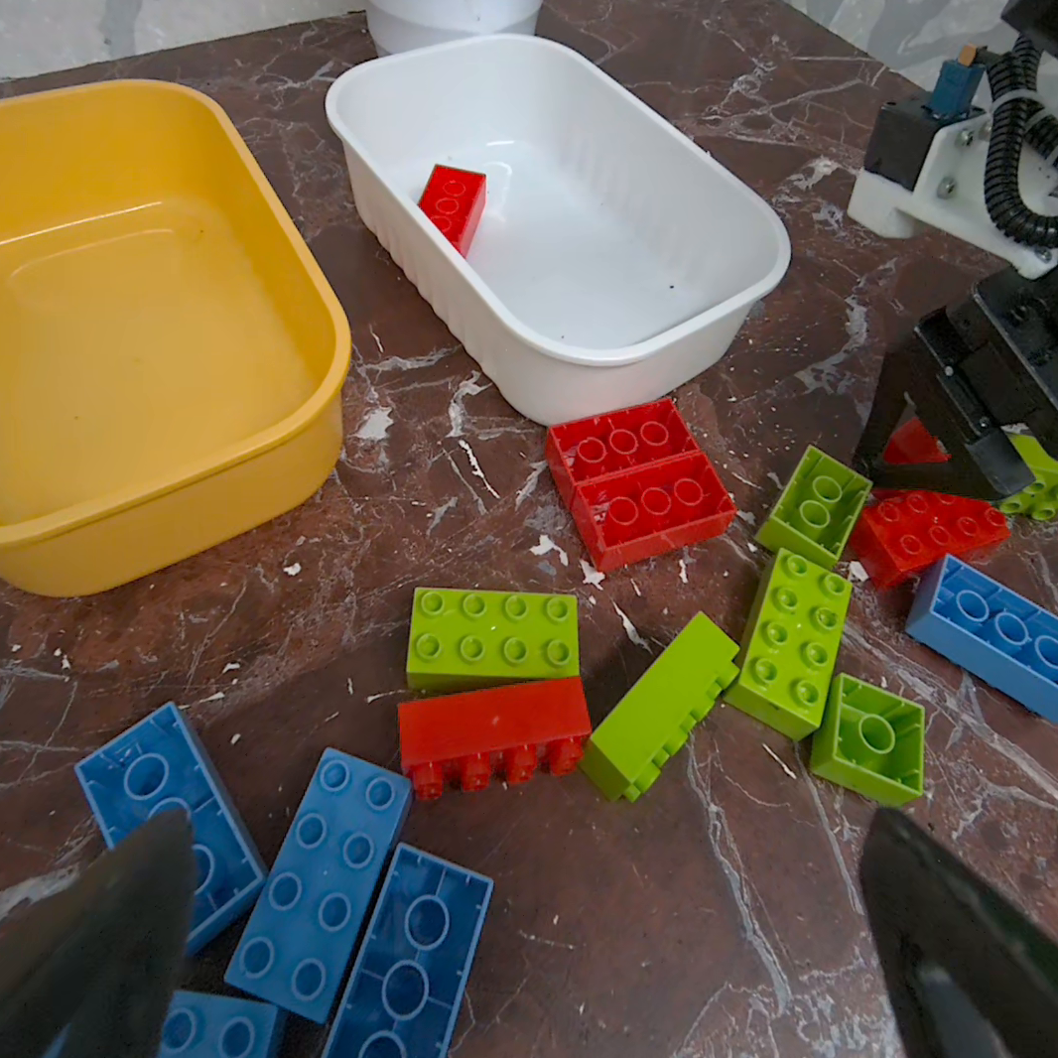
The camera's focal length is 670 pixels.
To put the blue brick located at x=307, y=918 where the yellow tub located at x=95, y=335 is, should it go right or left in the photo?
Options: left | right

left

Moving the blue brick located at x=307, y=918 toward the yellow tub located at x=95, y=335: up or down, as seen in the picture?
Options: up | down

up

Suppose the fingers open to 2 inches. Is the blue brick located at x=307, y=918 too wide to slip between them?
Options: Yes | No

No

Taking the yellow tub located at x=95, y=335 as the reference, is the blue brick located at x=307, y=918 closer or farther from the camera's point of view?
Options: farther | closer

closer

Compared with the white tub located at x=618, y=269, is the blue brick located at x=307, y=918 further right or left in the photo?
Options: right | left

left

